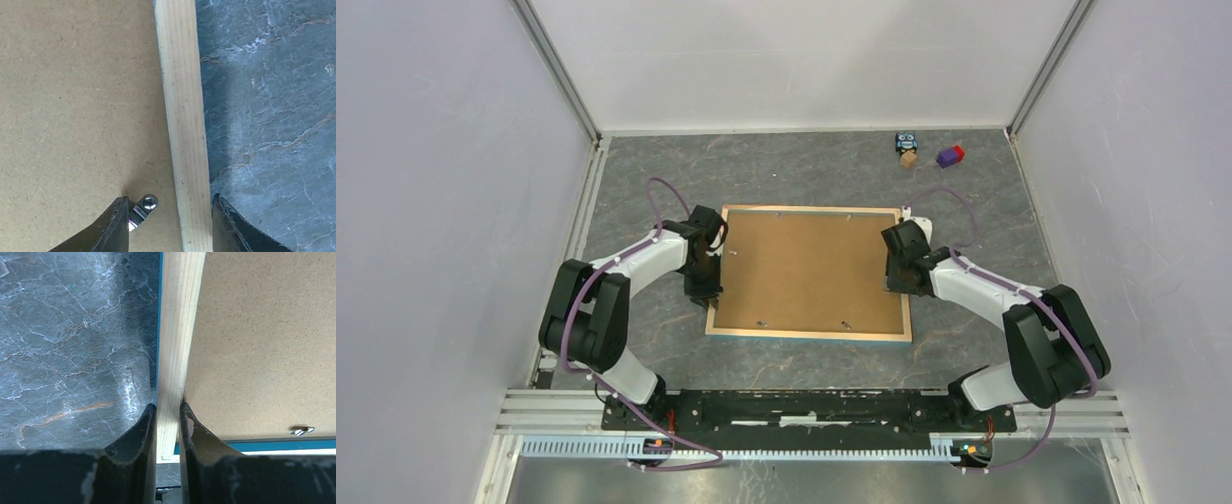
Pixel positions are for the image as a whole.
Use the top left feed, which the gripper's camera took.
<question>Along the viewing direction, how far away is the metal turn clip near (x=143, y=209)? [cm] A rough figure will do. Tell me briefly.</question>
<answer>Estimated at 15 centimetres.</answer>
